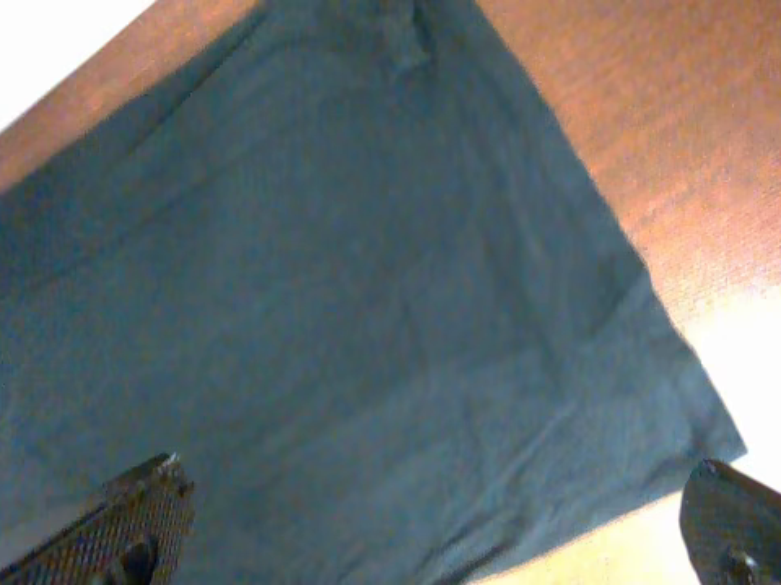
(1) What depth does the camera see the dark cloth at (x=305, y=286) at?
Solution: 0.390 m.
(2) How far apart sideways are the gripper tips and the dark cloth, and in what direction?
Solution: Left: 0.099 m.
